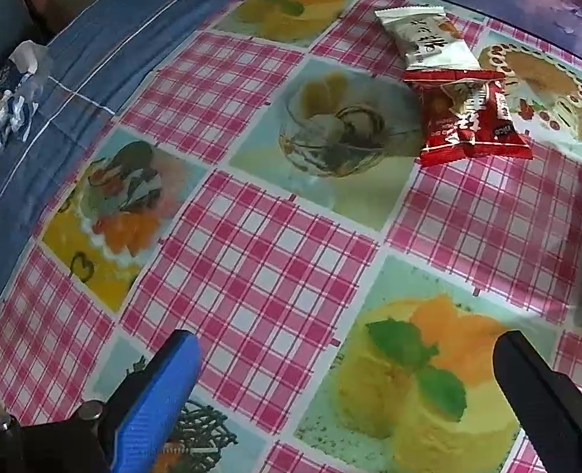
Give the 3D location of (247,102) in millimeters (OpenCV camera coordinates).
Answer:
(-35, -101, 263)

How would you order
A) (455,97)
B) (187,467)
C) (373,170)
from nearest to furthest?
(187,467), (455,97), (373,170)

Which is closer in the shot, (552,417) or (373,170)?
(552,417)

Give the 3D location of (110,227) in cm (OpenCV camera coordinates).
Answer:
(-13.2, -0.6, 24.1)

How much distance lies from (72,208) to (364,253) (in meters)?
0.230

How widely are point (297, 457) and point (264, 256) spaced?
0.116 m

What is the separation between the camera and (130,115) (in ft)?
0.932

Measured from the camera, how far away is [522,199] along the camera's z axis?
0.647ft

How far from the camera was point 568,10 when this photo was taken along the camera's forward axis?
0.692ft

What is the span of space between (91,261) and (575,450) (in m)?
0.277

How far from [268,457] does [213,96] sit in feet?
0.840

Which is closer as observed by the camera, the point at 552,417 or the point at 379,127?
the point at 552,417

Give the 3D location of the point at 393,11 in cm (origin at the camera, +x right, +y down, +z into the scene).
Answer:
(8.3, -19.9, 26.5)

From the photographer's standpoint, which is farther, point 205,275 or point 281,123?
point 281,123

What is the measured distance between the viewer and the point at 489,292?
18.1cm

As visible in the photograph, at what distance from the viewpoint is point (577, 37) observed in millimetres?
222

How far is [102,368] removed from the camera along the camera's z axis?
20.3 cm

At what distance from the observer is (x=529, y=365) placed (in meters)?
0.077

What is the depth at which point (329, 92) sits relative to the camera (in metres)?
0.254

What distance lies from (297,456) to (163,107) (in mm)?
273

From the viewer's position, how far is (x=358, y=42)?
0.273 meters

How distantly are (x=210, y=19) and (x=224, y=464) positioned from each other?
385 mm

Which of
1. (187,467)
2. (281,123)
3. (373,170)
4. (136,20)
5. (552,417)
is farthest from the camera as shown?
(136,20)
